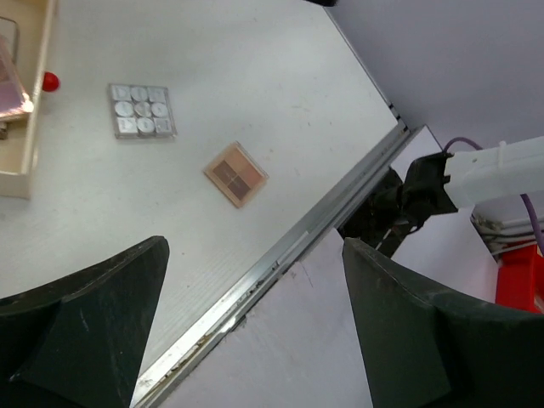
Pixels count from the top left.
1. At what distance from the camera does the small multicoloured palette at pixel (233, 172) appear in cm? Answer in a sentence.
Its depth is about 44.7 centimetres.
2. Measure the width of the small multicoloured palette at pixel (233, 172) from the image. Use cm. Answer in a sentence.
I'd estimate 7.1 centimetres.
